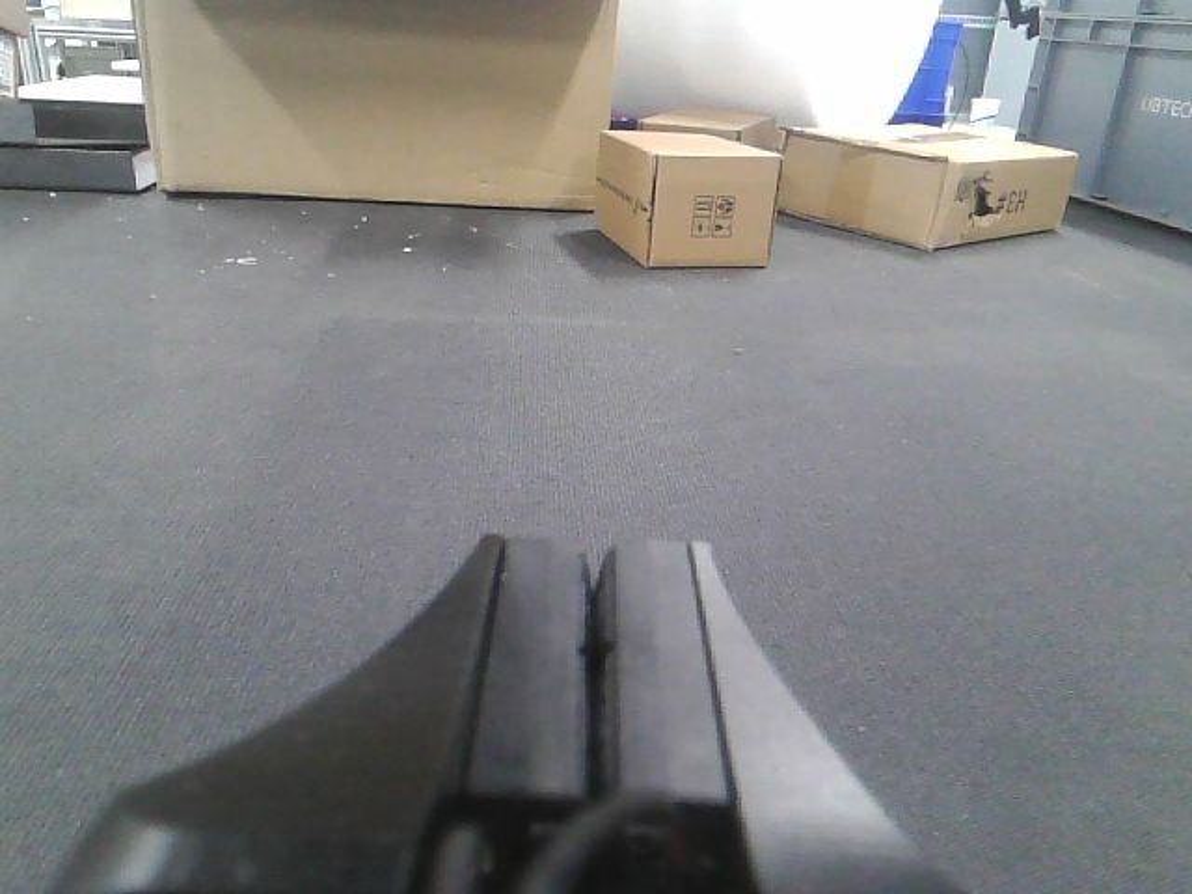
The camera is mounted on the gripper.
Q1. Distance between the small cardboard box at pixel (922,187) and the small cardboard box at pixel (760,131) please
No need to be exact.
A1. About 8 inches apart.

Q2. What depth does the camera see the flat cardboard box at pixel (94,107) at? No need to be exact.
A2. It's about 36 inches away.

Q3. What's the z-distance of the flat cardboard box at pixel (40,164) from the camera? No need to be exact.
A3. It's about 35 inches away.

